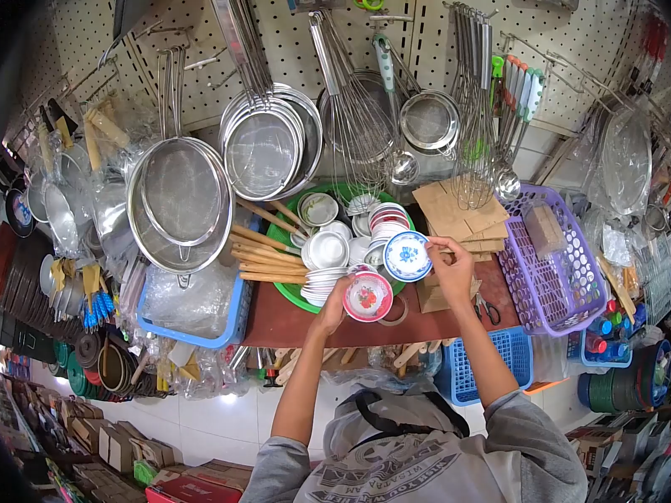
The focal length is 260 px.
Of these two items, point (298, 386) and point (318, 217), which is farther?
point (318, 217)

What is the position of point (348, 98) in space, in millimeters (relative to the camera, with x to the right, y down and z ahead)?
(20, -274, 404)

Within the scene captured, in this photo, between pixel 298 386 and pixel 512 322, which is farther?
pixel 512 322

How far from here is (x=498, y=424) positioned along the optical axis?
0.876ft

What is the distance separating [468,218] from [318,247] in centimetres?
34.6

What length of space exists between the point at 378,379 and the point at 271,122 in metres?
0.91

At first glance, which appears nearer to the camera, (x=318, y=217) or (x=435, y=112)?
(x=435, y=112)

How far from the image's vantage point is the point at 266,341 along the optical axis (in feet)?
2.04

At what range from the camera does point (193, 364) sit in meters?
0.86

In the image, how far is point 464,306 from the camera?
37.8 cm

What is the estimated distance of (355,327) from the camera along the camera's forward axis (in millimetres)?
615

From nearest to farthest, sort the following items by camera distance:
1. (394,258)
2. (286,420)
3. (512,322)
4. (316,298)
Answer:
(286,420), (394,258), (316,298), (512,322)

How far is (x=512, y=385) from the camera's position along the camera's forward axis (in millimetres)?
329

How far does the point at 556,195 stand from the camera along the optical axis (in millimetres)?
617

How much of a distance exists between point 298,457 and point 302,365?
16.6 centimetres

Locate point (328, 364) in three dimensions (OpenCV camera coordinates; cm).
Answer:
(-3.3, 47.0, 100.1)

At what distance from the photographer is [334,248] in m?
0.54

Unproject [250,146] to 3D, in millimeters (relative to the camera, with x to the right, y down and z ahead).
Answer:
(-127, -155, 345)

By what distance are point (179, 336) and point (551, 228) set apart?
1.06m

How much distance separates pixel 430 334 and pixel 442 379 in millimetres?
484

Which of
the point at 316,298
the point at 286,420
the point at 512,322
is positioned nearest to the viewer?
the point at 286,420

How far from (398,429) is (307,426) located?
15.4 cm

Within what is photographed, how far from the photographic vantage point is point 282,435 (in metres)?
0.34
